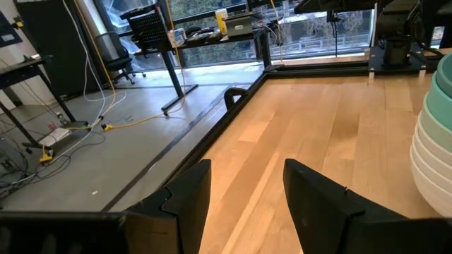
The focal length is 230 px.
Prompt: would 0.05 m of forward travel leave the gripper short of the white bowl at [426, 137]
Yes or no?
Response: Yes.

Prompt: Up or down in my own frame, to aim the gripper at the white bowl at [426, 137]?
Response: Down.

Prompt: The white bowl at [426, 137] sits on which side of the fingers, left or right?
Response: Right.

